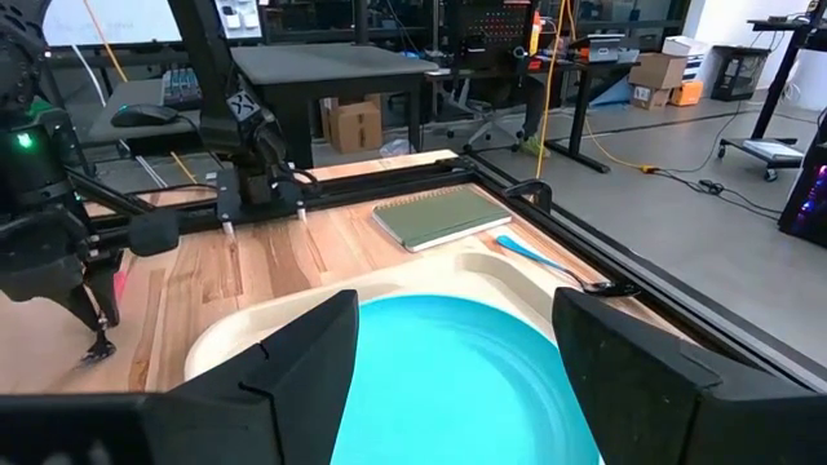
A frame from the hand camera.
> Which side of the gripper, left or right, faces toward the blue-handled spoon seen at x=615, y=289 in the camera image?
right
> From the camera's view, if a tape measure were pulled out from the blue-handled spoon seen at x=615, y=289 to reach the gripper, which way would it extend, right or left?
left
